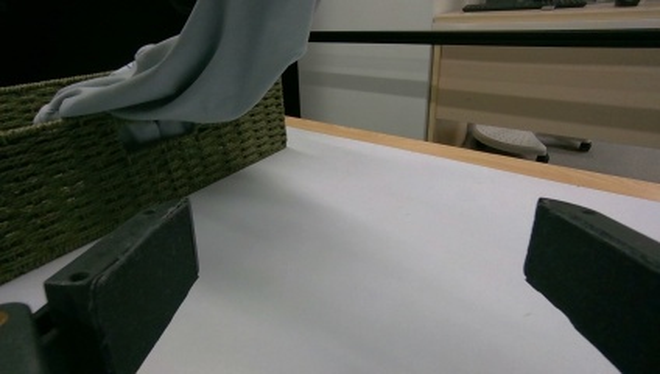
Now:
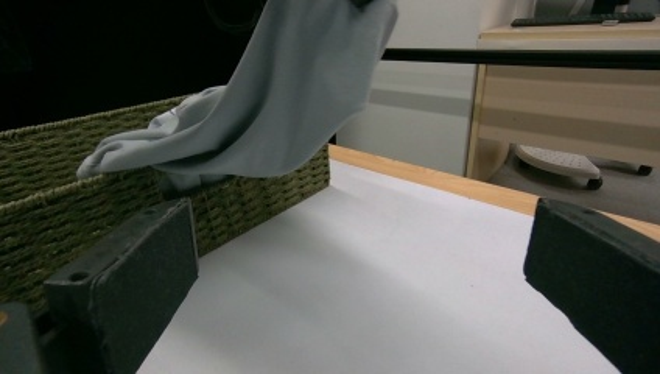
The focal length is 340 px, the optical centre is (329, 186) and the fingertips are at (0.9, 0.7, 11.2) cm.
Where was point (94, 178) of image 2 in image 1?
[53, 122]
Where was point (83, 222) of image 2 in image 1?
[44, 164]
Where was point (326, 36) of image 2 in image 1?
out of view
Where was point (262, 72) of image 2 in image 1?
[214, 19]
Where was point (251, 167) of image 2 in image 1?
[206, 112]
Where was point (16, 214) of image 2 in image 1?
out of view
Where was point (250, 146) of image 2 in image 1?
[204, 89]
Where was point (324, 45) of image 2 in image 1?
out of view
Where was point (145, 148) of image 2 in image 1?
[103, 93]
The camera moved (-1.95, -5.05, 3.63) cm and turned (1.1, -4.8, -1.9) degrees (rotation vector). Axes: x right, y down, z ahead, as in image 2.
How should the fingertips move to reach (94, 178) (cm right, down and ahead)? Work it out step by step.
Match in image 1: (53, 122)
Lens distortion: small
Corrected for the turn = (53, 122) rotated by (-1.1, 4.8, 1.9) degrees = (100, 124)
Shift in y = 124 - 178 = -54 px
Pixels from centre = 124 - 186 = -62 px
Depth = (focal length * move down - pixels from centre * move ahead) / shift = (340 * (-5.05) - (-62) * 3.63) / (-54) = (-1717 - (-225.06)) / (-54) = -1491.94 / (-54) = 27.6 cm
Right of the camera ~ -19.4 cm
Down from the camera ~ -0.7 cm
Offset = (right, down, depth) - fingertips = (-19.4, -0.7, 27.6) - (0.9, 0.7, 11.2) = (-20.3, -1.4, 16.4) cm
Between the fingers? no
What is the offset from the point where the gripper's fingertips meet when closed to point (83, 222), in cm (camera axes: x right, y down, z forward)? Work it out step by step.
Match in image 1: (44, 164)
Lens distortion: small
Corrected for the turn = (44, 164) rotated by (-1.1, 4.8, 1.9) degrees = (90, 163)
Shift in y = 163 - 222 = -59 px
Pixels from centre = 163 - 186 = -23 px
Depth = (focal length * move down - pixels from centre * move ahead) / shift = (340 * (-5.05) - (-23) * 3.63) / (-59) = (-1717 - (-83.49)) / (-59) = -1633.51 / (-59) = 27.7 cm
Right of the camera ~ -20.3 cm
Down from the camera ~ 2.9 cm
Offset = (right, down, depth) - fingertips = (-20.3, 2.9, 27.7) - (0.9, 0.7, 11.2) = (-21.2, 2.2, 16.5) cm
Between the fingers? no
